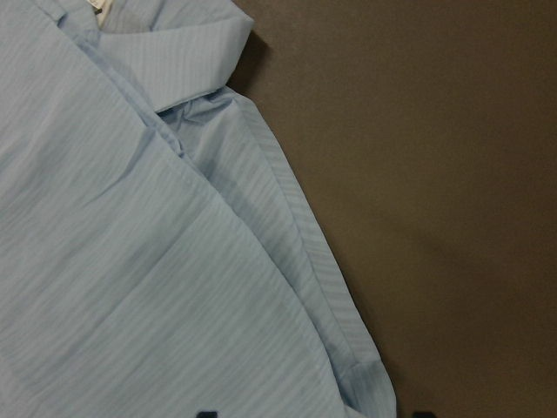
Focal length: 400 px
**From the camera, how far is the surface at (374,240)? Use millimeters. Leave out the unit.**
194

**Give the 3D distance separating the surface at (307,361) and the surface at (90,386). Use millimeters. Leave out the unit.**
123

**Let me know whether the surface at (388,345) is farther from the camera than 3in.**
yes

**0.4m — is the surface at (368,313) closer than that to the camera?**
yes

